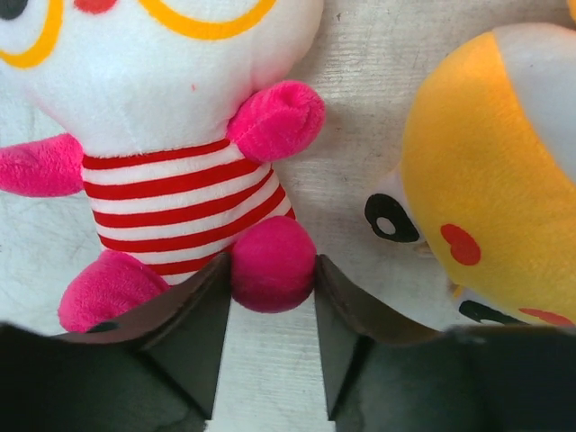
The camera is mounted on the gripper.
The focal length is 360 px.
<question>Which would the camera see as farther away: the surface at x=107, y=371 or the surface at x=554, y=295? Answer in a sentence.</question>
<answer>The surface at x=554, y=295 is farther.</answer>
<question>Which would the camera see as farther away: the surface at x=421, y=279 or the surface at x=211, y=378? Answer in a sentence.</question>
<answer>The surface at x=421, y=279 is farther.</answer>
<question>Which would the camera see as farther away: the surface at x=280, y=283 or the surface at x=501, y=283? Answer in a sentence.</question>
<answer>The surface at x=280, y=283 is farther.</answer>
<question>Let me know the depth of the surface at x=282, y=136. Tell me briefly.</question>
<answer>13.2 cm, roughly.</answer>
